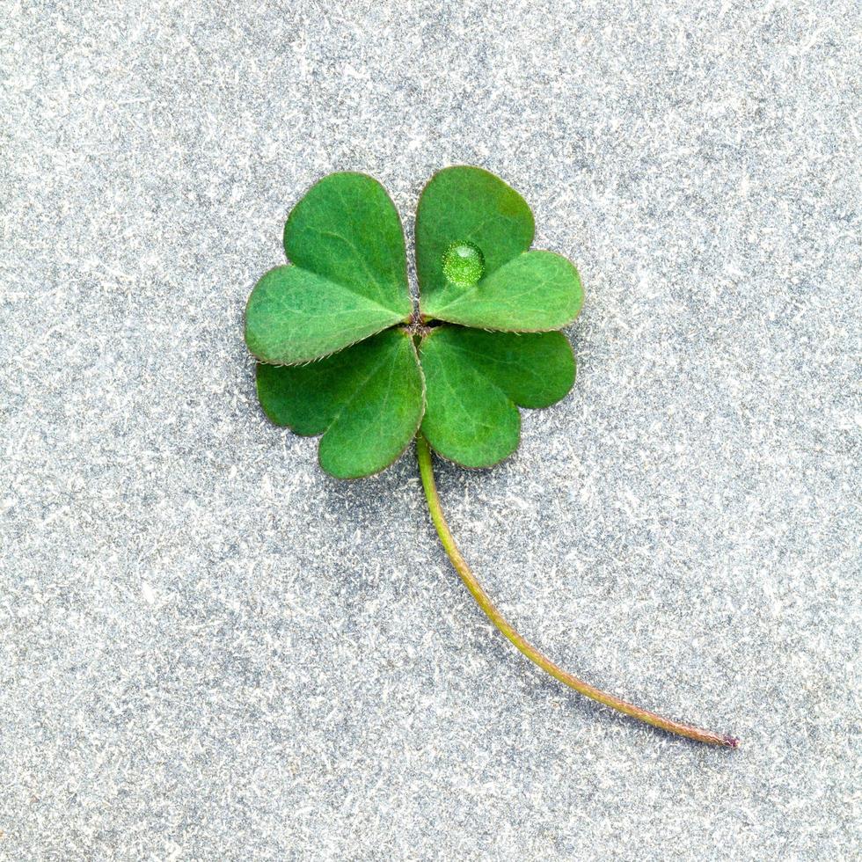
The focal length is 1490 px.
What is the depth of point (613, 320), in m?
0.120
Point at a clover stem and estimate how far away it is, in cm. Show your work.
Pixel: (522, 641)
Edges: (416, 454), (735, 747)
Apparent size = sqrt((735 - 416)^2 + (747 - 454)^2) = 433 px
Actual size ≈ 3.4 cm
Distance from the camera = focal length * actual size / apparent size = 1490 * 3.4 / 433 = 11.7 cm
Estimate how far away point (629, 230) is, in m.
0.120
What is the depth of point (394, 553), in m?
0.121
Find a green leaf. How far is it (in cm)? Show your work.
Pixel: (332, 273)
Edges: (277, 363), (383, 187)
Apparent size = sqrt((383 - 277)^2 + (363 - 187)^2) = 205 px
Actual size ≈ 1.6 cm
Distance from the camera = focal length * actual size / apparent size = 1490 * 1.6 / 205 = 11.6 cm
